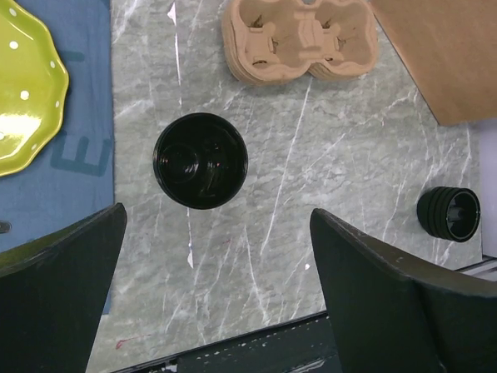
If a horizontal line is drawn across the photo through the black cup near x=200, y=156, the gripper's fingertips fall below it.
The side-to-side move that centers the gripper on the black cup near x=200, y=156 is 28 millimetres left.
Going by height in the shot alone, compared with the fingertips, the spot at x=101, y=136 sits higher.
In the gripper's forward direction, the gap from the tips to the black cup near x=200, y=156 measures 160 millimetres.
